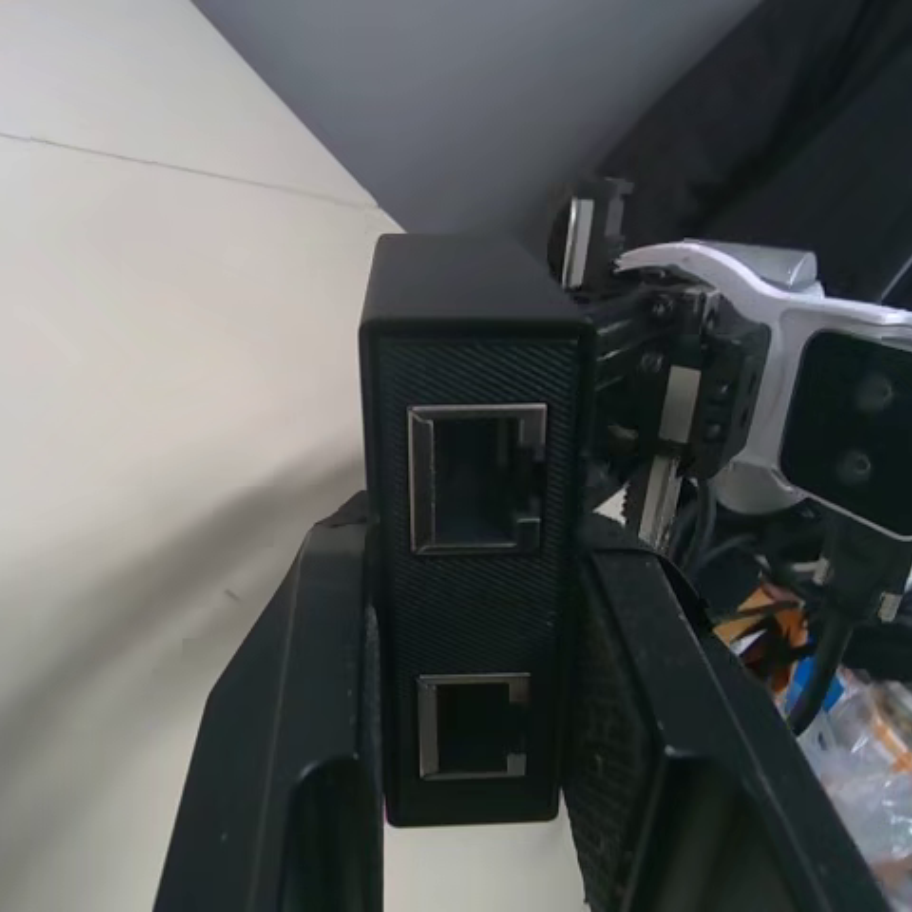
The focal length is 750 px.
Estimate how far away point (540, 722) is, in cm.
7.9
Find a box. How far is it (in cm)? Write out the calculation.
Pixel: (477, 513)
Endpoints: (373, 531), (574, 531)
Size in pixels = 574 - 373 = 201 px
Actual size ≈ 2.0 cm
Depth = focal length * actual size / size in pixels = 750 * 2.0 / 201 = 7.5 cm
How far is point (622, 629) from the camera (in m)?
0.07
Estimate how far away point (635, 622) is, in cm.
6.9
